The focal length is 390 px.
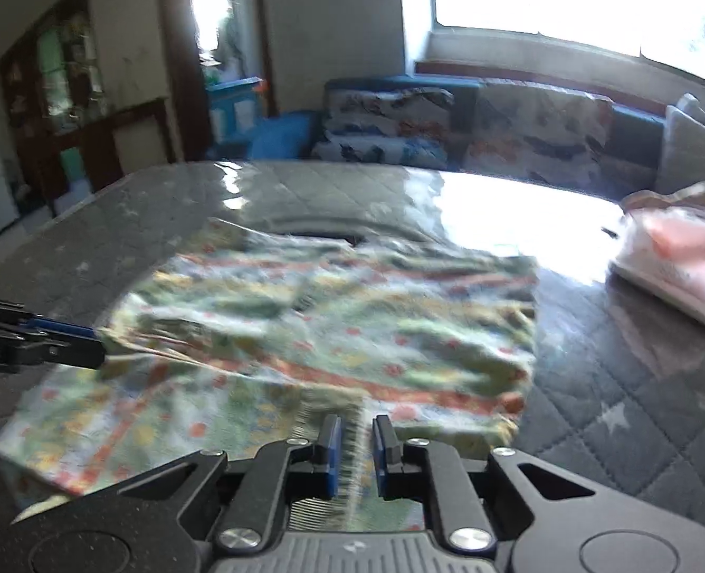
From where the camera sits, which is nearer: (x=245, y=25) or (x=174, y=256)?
(x=174, y=256)

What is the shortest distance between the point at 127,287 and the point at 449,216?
1.138 feet

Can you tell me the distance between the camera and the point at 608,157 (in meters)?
1.445

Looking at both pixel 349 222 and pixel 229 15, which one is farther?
pixel 229 15

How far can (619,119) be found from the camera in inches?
53.95

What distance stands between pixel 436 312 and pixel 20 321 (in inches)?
11.69

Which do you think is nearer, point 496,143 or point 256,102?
point 496,143

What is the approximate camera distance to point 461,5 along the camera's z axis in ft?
6.815

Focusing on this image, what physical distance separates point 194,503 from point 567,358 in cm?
24.5

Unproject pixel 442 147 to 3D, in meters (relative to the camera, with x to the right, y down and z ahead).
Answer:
(0.405, -0.639, 1.683)

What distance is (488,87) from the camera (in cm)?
153.4

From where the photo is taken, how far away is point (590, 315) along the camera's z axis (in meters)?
0.268

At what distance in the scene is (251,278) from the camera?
0.341 meters

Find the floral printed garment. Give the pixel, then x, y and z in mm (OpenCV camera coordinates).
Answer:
(323, 334), at (-20, 33, 269)

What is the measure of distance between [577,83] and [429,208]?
1.983m

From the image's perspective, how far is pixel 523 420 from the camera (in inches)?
7.74

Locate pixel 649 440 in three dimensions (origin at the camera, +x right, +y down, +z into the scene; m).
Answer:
(0.177, 0.085, 0.169)

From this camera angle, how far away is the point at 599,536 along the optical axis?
0.153 ft
